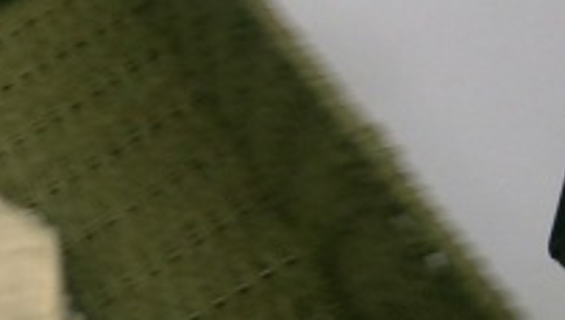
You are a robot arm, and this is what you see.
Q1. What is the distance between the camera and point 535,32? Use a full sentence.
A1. The picture puts point 535,32 at a depth of 27.1 centimeters.

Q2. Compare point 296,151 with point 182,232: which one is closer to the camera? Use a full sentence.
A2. Of point 296,151 and point 182,232, nearest the camera position is point 296,151.

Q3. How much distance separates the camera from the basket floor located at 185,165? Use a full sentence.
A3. The distance between the lens and the basket floor located at 185,165 is 24.2 centimeters.

